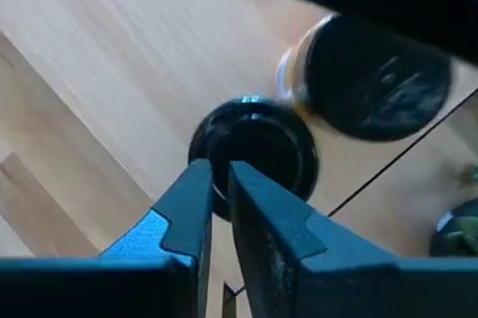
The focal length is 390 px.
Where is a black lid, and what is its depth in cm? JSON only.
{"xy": [376, 77], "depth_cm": 11.8}
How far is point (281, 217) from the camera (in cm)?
7.1
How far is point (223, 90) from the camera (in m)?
0.23
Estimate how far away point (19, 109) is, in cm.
30.3
